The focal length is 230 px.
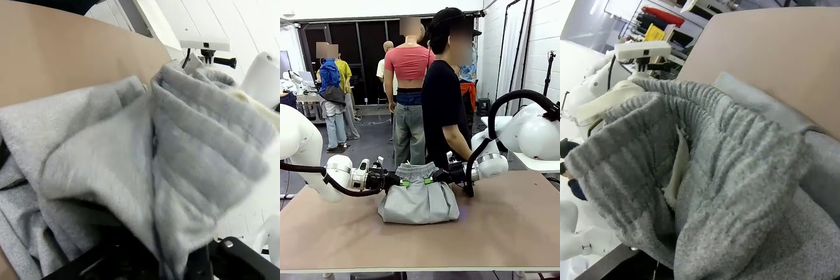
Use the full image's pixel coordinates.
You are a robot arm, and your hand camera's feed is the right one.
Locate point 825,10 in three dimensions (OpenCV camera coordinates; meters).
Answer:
(0.132, -0.138, 0.186)

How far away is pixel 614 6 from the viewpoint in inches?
146.68

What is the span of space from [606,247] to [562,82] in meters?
3.66

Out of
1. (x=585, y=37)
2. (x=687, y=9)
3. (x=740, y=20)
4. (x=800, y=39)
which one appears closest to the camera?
(x=800, y=39)

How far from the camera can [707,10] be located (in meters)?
1.62

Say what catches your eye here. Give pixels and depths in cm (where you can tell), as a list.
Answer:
- waistband [686, 162]
- counter [798, 62]: 20.3 cm

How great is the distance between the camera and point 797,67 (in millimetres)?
204

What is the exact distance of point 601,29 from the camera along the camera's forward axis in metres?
4.15

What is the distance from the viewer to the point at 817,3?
1.51m

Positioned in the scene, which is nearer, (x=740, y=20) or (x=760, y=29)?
(x=760, y=29)

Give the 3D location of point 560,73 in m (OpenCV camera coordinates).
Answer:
(-2.445, -1.193, 3.327)

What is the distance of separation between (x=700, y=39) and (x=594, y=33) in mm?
4711

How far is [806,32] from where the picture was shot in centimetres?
20.5

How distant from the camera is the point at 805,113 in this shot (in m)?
0.17

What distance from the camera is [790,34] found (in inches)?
9.11

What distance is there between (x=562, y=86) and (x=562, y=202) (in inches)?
136.53

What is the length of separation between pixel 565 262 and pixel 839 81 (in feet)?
4.58

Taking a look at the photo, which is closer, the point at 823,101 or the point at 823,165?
the point at 823,165
